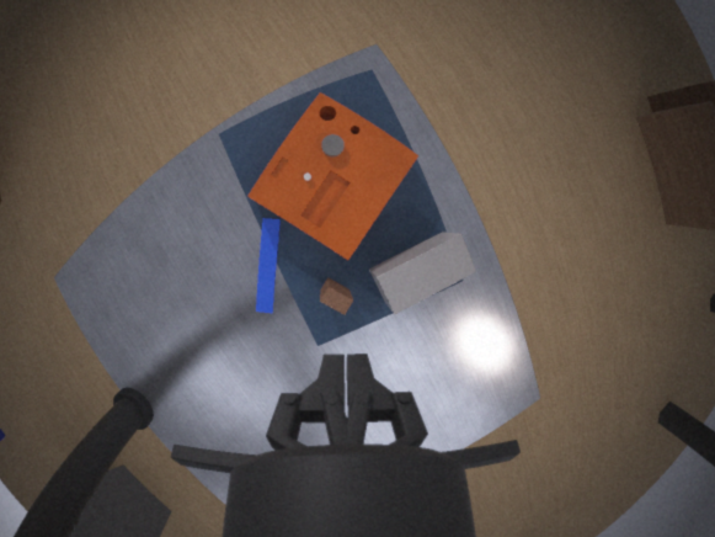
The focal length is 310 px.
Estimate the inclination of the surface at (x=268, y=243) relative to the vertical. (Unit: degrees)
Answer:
roughly 90 degrees
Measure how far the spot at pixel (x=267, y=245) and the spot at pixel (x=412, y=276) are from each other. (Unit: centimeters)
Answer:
roughly 20.9 centimetres
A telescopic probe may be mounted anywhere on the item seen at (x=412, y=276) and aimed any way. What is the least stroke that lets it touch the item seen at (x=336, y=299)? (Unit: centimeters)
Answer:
roughly 3.9 centimetres
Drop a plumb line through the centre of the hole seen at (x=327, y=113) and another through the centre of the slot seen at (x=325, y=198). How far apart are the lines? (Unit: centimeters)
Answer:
roughly 11.8 centimetres
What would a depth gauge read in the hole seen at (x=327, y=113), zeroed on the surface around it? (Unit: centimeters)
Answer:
roughly 3.1 centimetres
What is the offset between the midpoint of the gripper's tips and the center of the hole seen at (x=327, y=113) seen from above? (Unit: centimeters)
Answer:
roughly 20.8 centimetres
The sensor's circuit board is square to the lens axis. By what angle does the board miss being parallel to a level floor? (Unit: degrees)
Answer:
roughly 10 degrees
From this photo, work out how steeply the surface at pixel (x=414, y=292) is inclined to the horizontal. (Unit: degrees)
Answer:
roughly 0 degrees
